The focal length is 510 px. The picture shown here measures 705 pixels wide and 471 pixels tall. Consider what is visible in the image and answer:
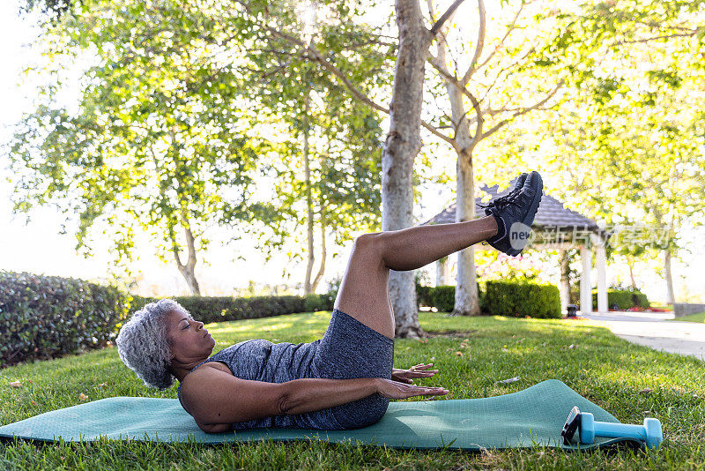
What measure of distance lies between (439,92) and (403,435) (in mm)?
10620

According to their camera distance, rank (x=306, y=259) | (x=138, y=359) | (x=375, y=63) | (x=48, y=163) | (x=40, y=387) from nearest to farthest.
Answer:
(x=138, y=359)
(x=40, y=387)
(x=375, y=63)
(x=48, y=163)
(x=306, y=259)

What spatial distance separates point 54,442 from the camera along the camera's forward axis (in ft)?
8.96

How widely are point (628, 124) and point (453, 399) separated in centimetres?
1056

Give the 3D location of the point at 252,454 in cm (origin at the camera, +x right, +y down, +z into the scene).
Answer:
(-46, 101, 236)

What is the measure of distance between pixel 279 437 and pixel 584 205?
2310 cm

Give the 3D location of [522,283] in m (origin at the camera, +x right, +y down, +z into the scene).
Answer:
(4.79, 1.35, 14.41)

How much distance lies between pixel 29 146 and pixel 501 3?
13.3m

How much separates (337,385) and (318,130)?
1462 centimetres

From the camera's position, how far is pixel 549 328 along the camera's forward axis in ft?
31.4

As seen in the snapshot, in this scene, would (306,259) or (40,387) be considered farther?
(306,259)

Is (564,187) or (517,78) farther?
(564,187)

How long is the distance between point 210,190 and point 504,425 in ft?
40.0

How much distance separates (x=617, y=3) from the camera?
30.5ft

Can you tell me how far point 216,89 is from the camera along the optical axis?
8.59 m

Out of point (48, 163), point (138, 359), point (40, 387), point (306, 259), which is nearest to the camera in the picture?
point (138, 359)

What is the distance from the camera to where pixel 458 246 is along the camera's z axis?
2.70 meters

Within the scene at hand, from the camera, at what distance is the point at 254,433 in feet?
9.00

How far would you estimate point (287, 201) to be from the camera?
1313cm

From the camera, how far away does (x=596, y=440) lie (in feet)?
7.73

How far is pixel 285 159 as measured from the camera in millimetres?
12758

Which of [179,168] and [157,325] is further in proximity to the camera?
[179,168]

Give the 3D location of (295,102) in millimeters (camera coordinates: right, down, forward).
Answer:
(-1149, -2680, 10320)
